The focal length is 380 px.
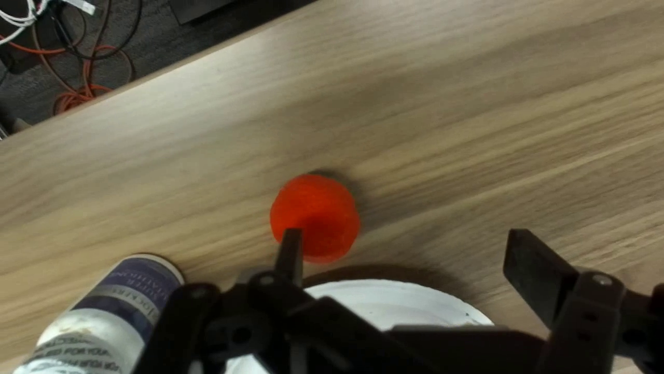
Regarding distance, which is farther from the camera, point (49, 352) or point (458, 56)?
point (458, 56)

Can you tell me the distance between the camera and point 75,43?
117.5 cm

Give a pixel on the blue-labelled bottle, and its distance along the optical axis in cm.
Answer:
(125,301), 17.9 cm

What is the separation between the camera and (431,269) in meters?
0.230

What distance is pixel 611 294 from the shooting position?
0.352 ft

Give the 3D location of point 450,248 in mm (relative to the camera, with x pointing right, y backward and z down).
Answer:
(69, -226, 35)

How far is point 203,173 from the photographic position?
208mm

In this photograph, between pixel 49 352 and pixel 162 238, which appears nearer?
pixel 49 352

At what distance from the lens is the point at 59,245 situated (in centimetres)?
21.9

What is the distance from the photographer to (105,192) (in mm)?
210

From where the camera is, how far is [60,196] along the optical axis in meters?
0.210

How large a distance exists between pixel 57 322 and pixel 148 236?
6.3 cm

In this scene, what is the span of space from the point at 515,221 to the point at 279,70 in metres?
0.157

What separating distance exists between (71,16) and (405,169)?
135.4 centimetres

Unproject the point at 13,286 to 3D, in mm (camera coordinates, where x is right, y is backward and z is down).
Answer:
(-191, -227, 58)

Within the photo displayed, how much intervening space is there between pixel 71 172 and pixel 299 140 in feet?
0.409

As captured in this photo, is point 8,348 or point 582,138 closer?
point 582,138

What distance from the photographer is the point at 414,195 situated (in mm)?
215
